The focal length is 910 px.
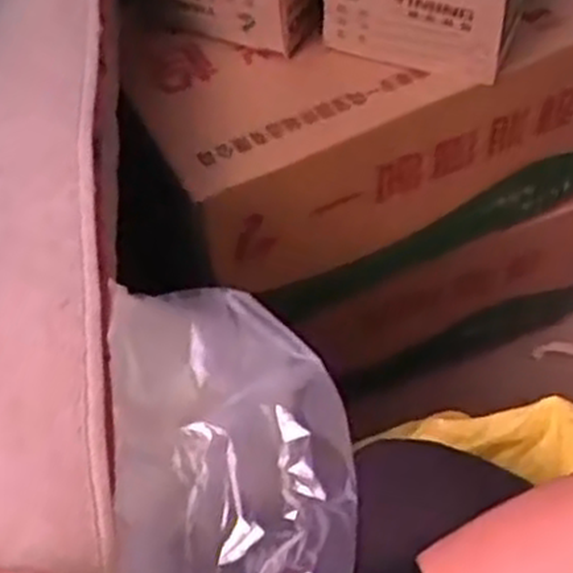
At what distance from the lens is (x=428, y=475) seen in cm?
41.6

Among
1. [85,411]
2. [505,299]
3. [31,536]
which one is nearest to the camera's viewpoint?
[31,536]

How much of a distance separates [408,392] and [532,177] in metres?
0.26

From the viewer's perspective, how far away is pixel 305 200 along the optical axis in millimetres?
625

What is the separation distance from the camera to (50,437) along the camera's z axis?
1.275ft

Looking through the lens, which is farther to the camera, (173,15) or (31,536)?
(173,15)

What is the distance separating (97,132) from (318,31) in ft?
0.76

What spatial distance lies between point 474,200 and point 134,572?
0.43 metres

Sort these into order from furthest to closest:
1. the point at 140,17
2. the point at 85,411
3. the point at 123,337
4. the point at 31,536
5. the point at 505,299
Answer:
the point at 505,299 → the point at 140,17 → the point at 123,337 → the point at 85,411 → the point at 31,536

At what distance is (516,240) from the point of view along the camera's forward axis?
2.584 feet

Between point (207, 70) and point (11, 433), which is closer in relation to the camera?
point (11, 433)

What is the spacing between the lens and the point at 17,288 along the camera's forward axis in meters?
0.44

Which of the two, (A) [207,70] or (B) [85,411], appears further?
(A) [207,70]

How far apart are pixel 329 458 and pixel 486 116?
0.34 meters

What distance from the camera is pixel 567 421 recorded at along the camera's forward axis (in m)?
0.50

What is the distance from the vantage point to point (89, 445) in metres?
0.39

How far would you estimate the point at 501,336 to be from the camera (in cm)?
88.0

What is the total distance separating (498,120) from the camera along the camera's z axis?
66.3cm

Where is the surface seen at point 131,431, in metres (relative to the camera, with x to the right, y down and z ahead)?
(-0.071, 0.066, 0.420)

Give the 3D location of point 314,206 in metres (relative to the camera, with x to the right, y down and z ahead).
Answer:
(0.020, -0.056, 0.635)

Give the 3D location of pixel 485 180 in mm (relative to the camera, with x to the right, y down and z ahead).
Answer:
(155, -83, 707)

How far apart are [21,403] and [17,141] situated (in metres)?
0.16
